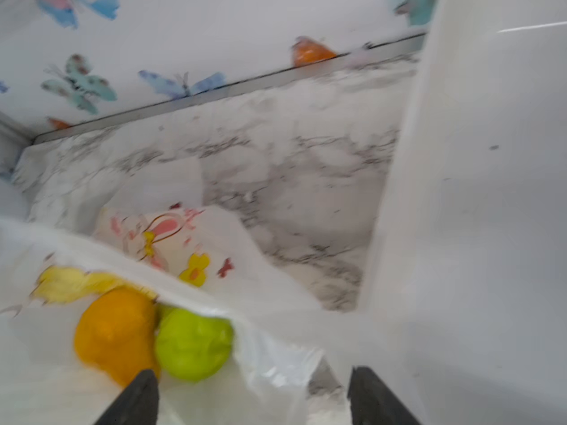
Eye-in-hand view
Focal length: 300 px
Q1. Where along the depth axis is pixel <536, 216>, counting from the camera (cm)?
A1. About 23.4 centimeters from the camera.

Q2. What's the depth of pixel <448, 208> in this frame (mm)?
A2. Pixel <448, 208> sits about 256 millimeters away.

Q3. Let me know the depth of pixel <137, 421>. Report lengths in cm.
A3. Close to 7.6 centimeters.

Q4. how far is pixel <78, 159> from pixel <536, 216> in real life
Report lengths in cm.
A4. Around 60.5 centimeters, point to point.

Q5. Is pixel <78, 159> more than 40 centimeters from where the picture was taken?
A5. Yes

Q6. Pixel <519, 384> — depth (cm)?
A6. Somewhere near 20.4 centimeters.

